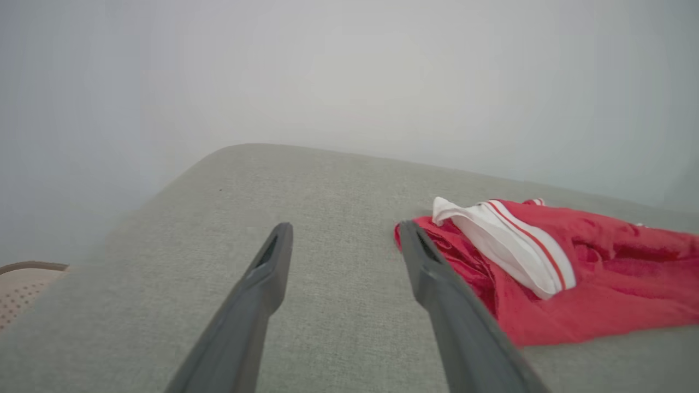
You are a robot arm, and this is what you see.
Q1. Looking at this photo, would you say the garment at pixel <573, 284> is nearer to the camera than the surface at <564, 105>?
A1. yes

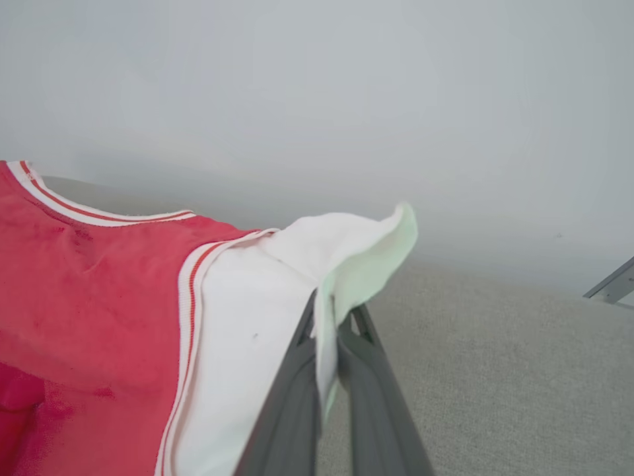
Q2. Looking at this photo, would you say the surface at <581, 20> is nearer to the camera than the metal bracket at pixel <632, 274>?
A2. yes

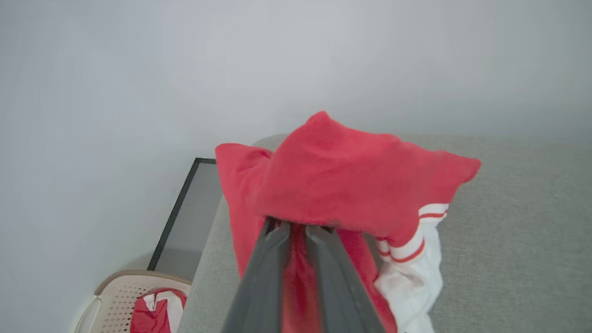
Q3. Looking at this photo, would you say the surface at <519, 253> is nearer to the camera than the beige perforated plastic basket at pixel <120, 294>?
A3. yes

